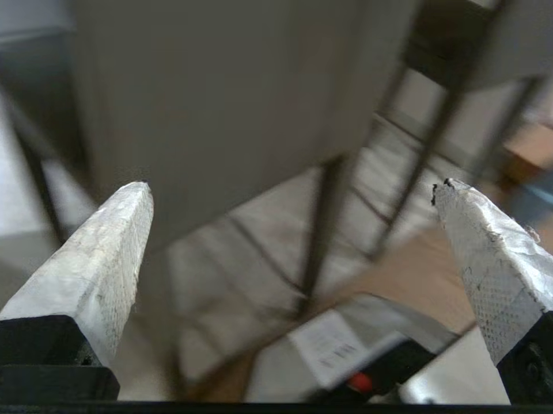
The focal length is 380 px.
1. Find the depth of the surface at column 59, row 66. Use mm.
510 millimetres
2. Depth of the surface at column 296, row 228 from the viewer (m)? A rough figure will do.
1.11 metres
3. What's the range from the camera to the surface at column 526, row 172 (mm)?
1294 millimetres
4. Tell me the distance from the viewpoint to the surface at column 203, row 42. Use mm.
237 millimetres
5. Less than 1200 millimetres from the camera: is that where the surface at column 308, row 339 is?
Yes
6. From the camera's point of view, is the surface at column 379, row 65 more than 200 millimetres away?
Yes
